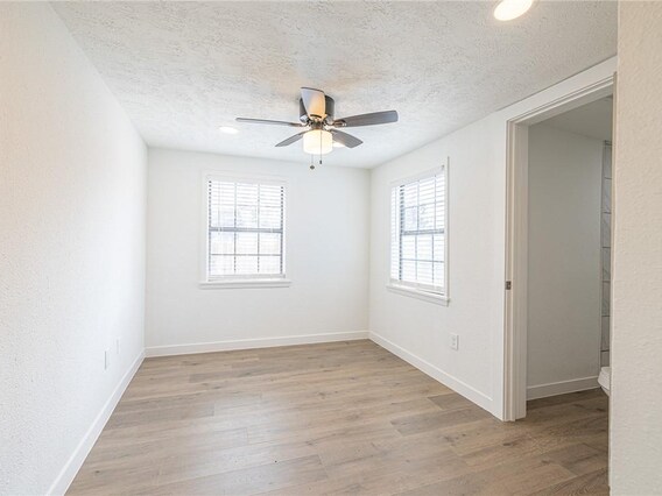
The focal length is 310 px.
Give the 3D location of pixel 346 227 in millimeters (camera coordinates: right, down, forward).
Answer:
(220, -286, 4410)

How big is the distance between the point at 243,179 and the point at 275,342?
2113mm

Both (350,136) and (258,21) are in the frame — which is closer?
(258,21)

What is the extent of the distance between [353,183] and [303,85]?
7.67ft

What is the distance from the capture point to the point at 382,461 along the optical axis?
6.30 feet

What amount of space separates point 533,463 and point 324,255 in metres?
2.97

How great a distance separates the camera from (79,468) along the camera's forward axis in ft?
5.82

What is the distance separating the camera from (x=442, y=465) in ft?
6.25

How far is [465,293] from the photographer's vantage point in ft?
9.31

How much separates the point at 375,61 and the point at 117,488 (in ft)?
9.11

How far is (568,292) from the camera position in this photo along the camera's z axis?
295cm

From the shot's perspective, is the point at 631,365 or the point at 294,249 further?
the point at 294,249

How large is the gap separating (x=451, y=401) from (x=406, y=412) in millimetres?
488

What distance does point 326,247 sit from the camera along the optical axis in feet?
14.1

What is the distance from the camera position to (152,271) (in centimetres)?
358

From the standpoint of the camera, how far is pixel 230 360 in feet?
11.6

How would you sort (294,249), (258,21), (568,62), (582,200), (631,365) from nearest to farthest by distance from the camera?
(631,365) → (258,21) → (568,62) → (582,200) → (294,249)

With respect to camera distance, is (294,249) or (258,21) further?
(294,249)

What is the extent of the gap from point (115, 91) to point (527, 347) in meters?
3.81

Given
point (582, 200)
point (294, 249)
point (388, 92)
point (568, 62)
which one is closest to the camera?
point (568, 62)

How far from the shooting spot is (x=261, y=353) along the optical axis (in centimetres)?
378

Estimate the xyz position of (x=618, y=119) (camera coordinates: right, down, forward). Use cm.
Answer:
(56, -25, 62)

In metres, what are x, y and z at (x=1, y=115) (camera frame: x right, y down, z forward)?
(-1.22, -0.49, 1.14)
